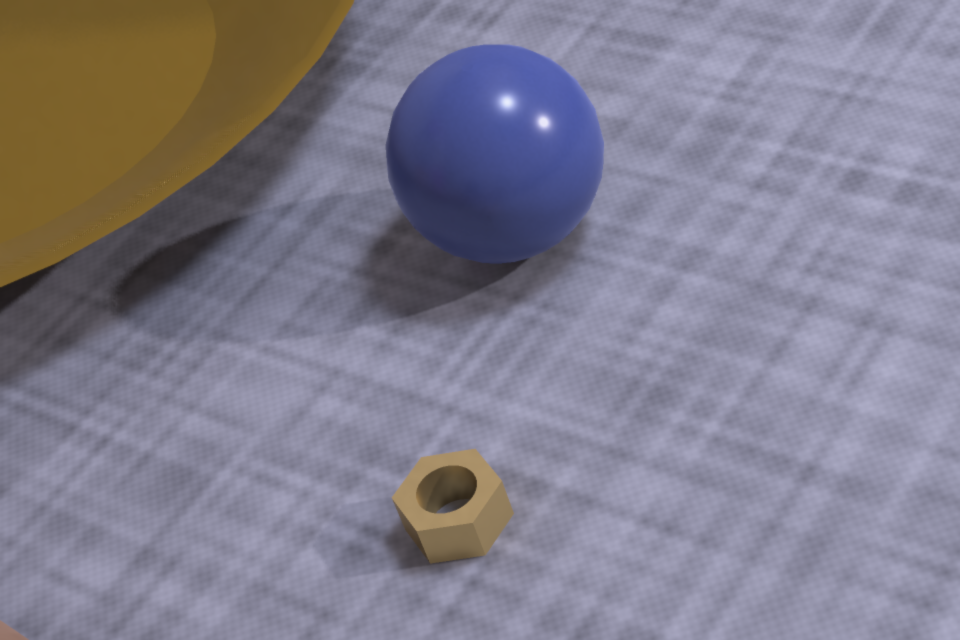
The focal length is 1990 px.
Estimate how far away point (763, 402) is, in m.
0.33
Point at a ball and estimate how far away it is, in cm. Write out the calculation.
Location: (494, 153)
Endpoints: (469, 258), (521, 47)
Size in the image = √((521 - 469)² + (258 - 47)²) = 217 px
True size ≈ 3.9 cm
Distance = focal length × true size / size in the image = 1990 × 3.9 / 217 = 35.8 cm
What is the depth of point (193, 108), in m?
0.43
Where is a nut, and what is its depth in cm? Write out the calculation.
Location: (447, 487)
Endpoints: (432, 455), (475, 556)
Size in the image = √((475 - 432)² + (556 - 455)²) = 110 px
True size ≈ 1.9 cm
Distance = focal length × true size / size in the image = 1990 × 1.9 / 110 = 34.4 cm
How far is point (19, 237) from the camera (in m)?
0.41
